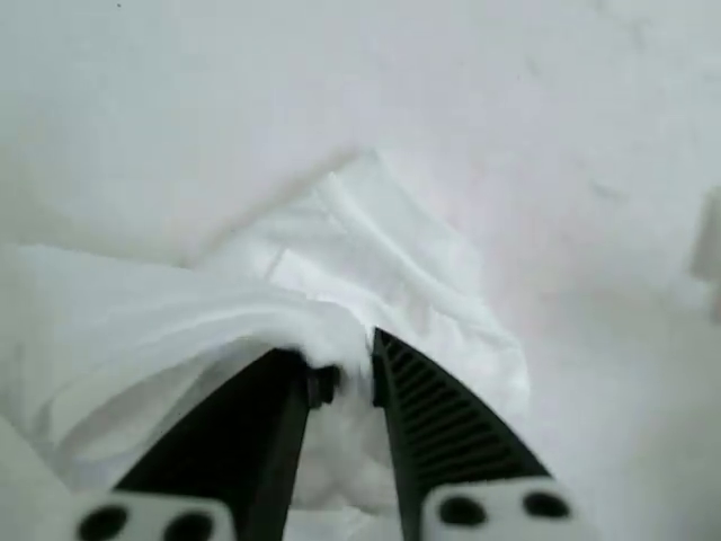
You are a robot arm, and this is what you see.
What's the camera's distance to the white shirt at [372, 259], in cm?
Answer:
Somewhere near 18.8 cm.
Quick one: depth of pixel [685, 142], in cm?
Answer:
Estimated at 17.7 cm.
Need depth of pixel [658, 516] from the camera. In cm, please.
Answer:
Roughly 20.8 cm from the viewpoint.
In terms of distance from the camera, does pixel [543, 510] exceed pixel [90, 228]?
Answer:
No.
